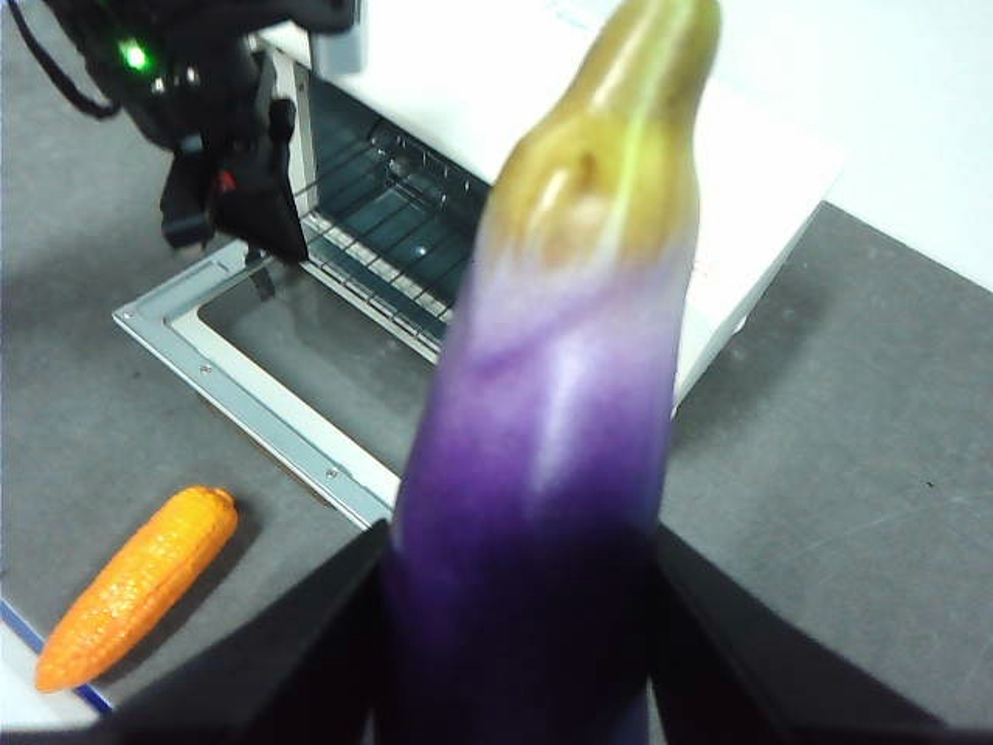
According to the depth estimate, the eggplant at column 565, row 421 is 8.6 cm from the camera.
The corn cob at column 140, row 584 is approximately 4.5 cm in width.
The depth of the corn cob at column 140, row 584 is 39.7 cm.
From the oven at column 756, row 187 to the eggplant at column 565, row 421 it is 40.3 cm.
